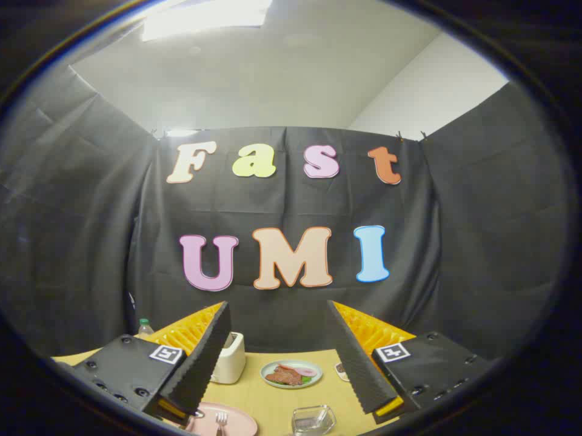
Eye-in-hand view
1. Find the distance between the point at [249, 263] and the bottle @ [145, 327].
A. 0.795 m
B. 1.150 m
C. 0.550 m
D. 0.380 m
C
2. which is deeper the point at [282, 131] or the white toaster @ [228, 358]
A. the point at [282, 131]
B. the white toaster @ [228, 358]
A
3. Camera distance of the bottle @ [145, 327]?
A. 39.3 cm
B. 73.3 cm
A
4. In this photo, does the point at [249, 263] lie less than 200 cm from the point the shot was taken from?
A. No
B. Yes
B
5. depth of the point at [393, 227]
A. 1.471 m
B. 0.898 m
B
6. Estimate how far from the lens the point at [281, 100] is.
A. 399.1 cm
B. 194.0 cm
B
